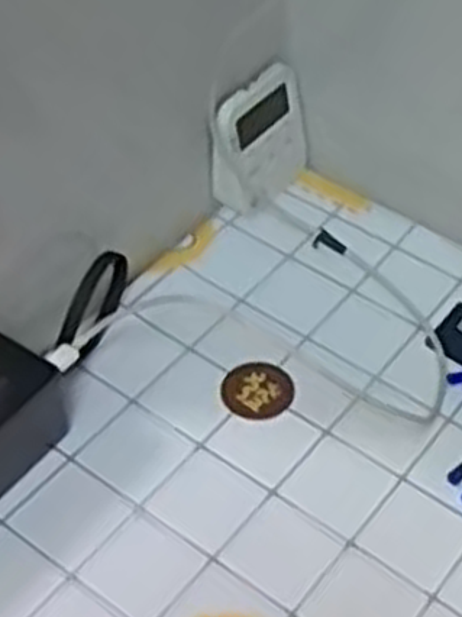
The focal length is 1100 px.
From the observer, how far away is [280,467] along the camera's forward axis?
581 millimetres

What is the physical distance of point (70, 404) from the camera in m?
0.60

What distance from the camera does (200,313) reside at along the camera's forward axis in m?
0.65

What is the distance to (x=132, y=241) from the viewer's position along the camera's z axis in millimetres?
683

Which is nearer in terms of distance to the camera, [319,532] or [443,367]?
[319,532]

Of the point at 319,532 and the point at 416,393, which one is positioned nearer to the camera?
the point at 319,532

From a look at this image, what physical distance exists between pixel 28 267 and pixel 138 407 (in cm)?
10.4

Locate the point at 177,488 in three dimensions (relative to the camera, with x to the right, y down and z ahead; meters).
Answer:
(-0.027, 0.093, 0.572)

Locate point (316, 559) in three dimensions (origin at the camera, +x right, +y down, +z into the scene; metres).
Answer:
(0.042, 0.124, 0.542)

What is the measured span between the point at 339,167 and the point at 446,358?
17.8cm

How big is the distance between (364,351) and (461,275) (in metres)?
0.09

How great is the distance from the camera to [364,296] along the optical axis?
67.3 cm

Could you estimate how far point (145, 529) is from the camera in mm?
554

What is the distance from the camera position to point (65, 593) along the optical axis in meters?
0.53

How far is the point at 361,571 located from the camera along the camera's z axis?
1.765 feet

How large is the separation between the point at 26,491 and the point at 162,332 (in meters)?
0.12

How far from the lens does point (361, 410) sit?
23.89 inches

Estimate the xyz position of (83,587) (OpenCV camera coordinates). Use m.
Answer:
(-0.071, 0.134, 0.534)

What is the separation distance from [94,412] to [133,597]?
114 millimetres

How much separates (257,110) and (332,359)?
0.17 m
